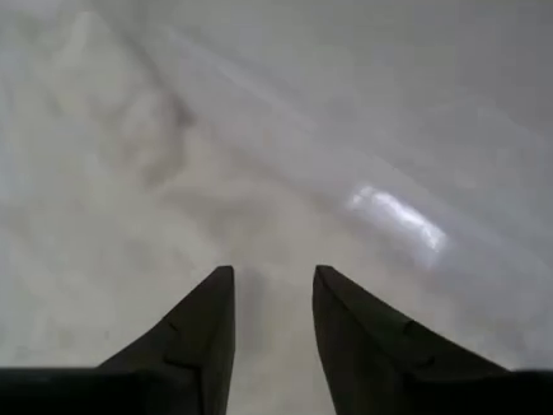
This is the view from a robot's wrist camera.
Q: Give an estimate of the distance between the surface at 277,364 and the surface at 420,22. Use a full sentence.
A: The distance of the surface at 277,364 from the surface at 420,22 is about 0.152 meters.
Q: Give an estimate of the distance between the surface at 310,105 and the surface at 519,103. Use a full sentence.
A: The distance of the surface at 310,105 from the surface at 519,103 is about 0.079 meters.
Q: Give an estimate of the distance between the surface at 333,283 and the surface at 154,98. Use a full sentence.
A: The distance of the surface at 333,283 from the surface at 154,98 is about 0.120 meters.
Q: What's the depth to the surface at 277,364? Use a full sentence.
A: The photo places the surface at 277,364 at a depth of 0.152 meters.
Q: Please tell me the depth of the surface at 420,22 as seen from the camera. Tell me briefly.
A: The surface at 420,22 is at a depth of 0.183 meters.
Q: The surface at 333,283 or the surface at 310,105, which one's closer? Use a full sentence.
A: Between the surface at 310,105 and the surface at 333,283, the one that comes first in depth is the surface at 333,283.
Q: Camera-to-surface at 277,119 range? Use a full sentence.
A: Relative to the camera, the surface at 277,119 sits at a depth of 0.186 meters.
